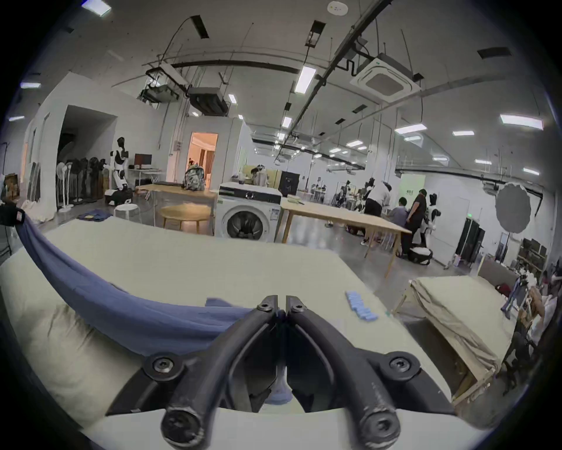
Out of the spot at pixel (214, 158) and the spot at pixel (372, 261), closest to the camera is the spot at pixel (372, 261).
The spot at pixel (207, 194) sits 5ft from the camera.
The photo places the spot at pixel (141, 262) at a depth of 2ft.
